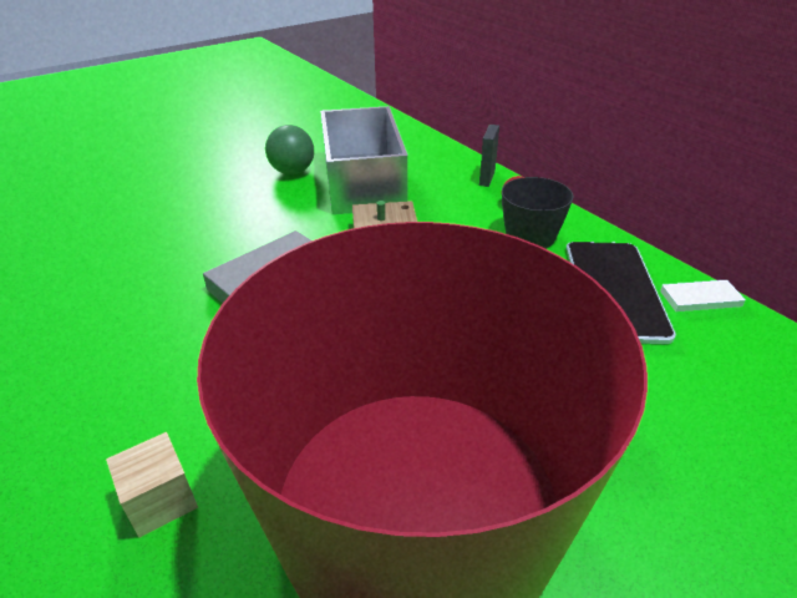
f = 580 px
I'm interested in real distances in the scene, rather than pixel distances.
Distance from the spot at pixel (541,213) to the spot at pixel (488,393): 24.3 cm
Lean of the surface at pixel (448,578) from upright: 6°
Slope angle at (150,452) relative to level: 0°
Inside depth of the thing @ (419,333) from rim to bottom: 15.6 cm
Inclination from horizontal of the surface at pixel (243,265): 0°
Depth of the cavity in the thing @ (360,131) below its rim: 6.6 cm
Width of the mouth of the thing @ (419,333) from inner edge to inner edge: 22.5 cm
